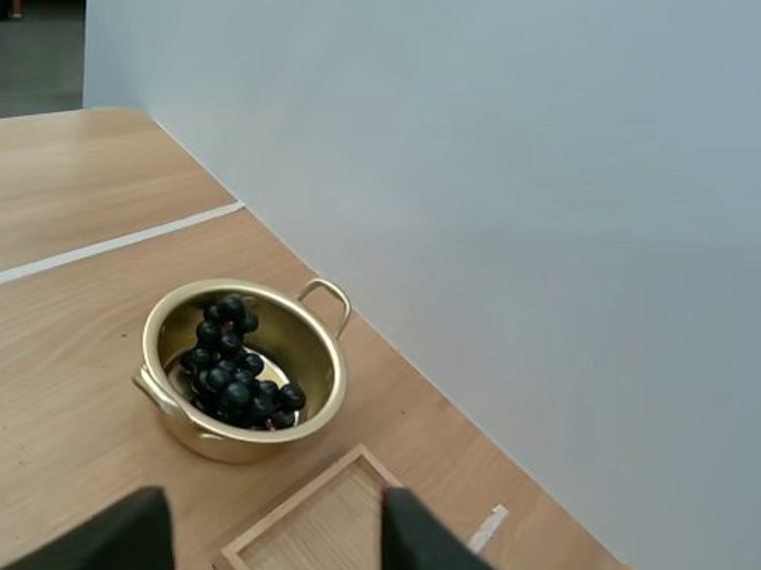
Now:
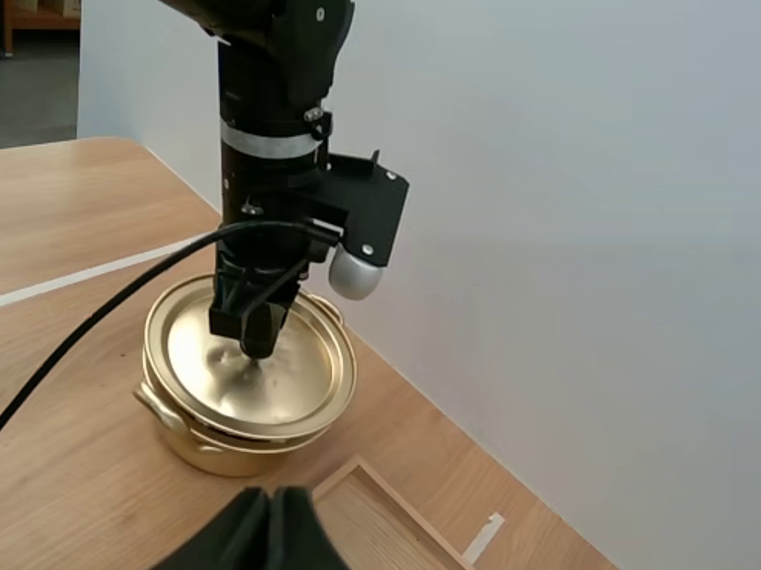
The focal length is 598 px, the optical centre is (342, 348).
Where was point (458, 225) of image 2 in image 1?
[472, 210]
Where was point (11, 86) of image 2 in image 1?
[19, 49]
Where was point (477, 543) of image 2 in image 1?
[479, 535]
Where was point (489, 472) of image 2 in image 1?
[494, 463]
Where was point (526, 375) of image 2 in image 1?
[536, 367]
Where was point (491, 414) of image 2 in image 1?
[498, 404]
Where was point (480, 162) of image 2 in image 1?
[497, 145]
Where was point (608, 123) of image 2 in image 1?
[633, 109]
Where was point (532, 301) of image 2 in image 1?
[545, 292]
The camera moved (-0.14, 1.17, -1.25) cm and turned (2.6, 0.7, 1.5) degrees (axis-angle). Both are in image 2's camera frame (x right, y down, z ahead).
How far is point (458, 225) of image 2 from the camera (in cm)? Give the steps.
Same point in image 1: (472, 210)
Lens distortion: small
With the camera's turn undone = (472, 210) rotated by (-2.6, -0.7, -1.5) degrees = (460, 235)
Disparity in y = 235 - 225 = 10 px
Pixels from centre = 235 - 348 = -113 px
Depth = (focal length * move down - pixels from centre * move ahead) / disparity = (598 * 1.17 - (-113) * (-1.25)) / 10 = (699.66 - 141.25) / 10 = 558.41 / 10 = 55.8 cm
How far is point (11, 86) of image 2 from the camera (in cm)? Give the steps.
Same point in image 1: (19, 49)
Lens distortion: small
With the camera's turn undone = (19, 49) rotated by (-2.6, -0.7, -1.5) degrees = (9, 89)
Disparity in y = 89 - 86 = 3 px, too small to triangulate
Depth ~ 195.8 cm
